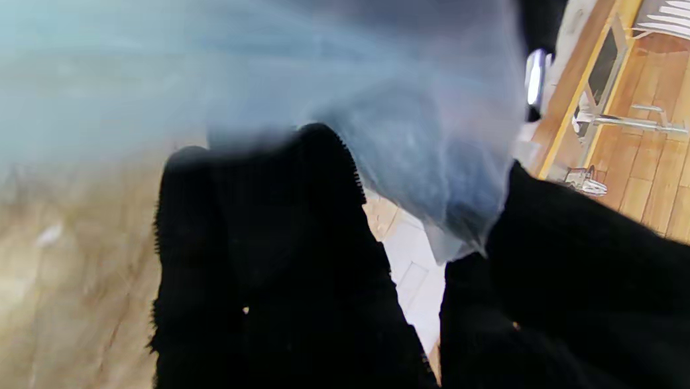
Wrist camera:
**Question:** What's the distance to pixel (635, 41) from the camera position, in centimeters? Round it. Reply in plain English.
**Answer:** The camera is 61 centimetres from pixel (635, 41).

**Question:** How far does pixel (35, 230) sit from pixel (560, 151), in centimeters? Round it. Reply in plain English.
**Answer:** 62 centimetres

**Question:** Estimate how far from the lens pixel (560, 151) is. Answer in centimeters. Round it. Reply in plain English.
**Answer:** Its depth is about 55 centimetres.

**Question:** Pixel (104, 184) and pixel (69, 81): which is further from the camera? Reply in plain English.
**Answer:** I think pixel (104, 184).

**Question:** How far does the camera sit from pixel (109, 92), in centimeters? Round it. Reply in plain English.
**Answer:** Its depth is about 15 centimetres.

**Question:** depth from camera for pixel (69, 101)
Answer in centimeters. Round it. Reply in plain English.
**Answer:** Depth: 14 centimetres.

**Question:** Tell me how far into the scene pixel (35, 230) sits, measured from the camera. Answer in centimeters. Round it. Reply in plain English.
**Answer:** The depth is 15 centimetres.

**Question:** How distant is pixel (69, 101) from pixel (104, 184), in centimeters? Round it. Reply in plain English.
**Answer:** approx 4 centimetres

